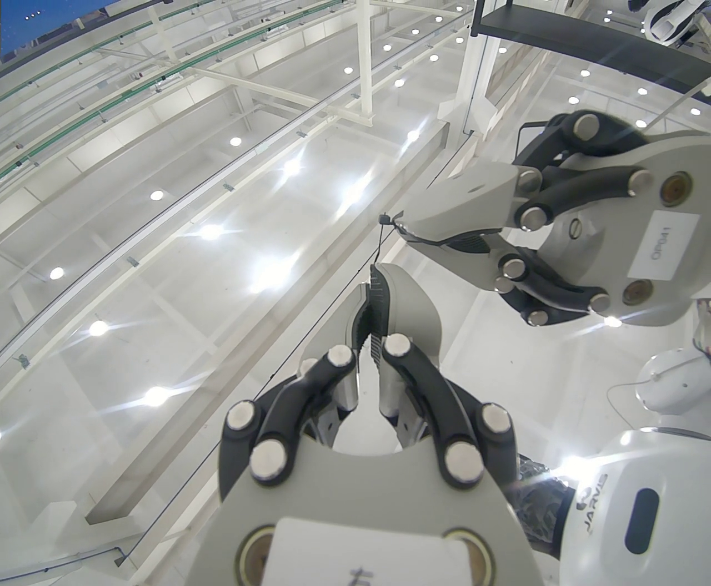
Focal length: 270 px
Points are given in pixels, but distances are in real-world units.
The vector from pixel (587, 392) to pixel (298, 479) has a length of 4.19 meters.
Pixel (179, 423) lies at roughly 3.36 meters from the camera.
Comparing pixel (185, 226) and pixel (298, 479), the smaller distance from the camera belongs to pixel (298, 479).
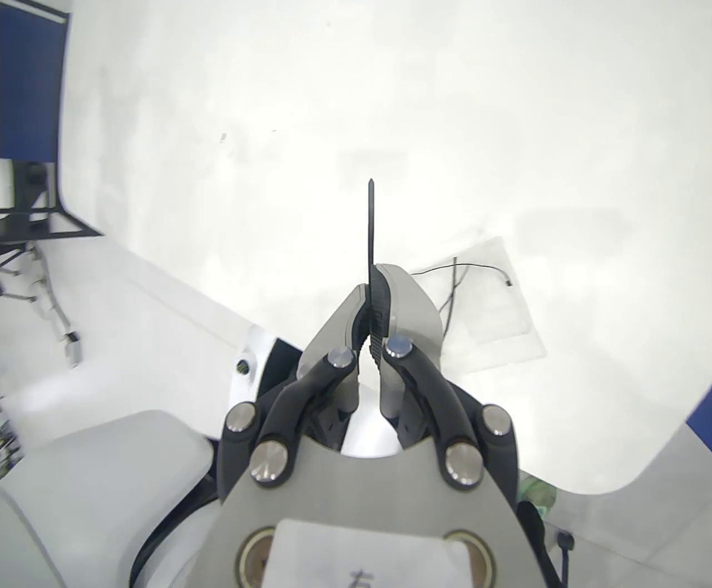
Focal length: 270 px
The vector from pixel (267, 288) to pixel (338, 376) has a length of 0.26 meters.
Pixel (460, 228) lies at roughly 0.23 meters from the camera.
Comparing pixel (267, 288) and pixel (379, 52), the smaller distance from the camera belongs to pixel (379, 52).
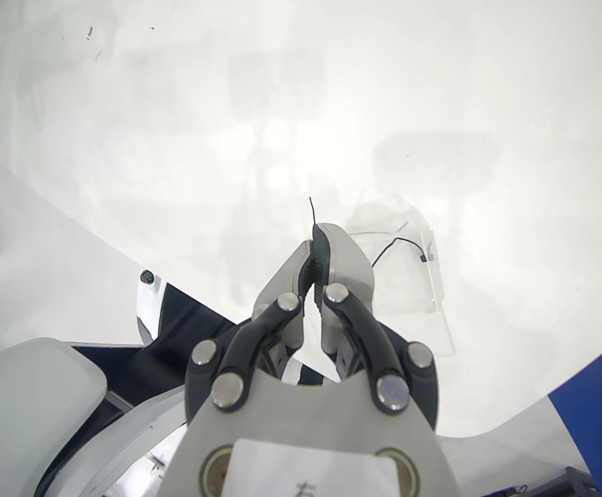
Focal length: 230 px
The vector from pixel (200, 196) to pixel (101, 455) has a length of 0.37 meters.
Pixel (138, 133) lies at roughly 0.19 meters from the camera.
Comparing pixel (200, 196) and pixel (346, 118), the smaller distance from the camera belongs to pixel (346, 118).
